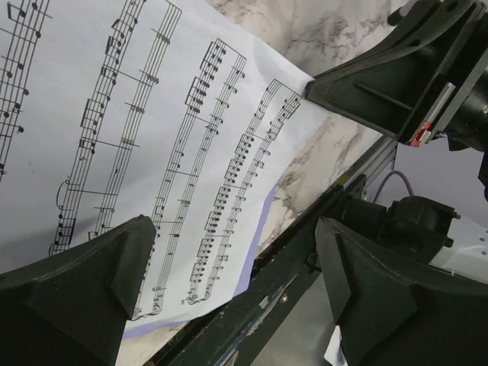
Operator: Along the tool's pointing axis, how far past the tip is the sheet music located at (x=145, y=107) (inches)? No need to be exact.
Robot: ~2in
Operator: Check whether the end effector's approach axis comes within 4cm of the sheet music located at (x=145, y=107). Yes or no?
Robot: No
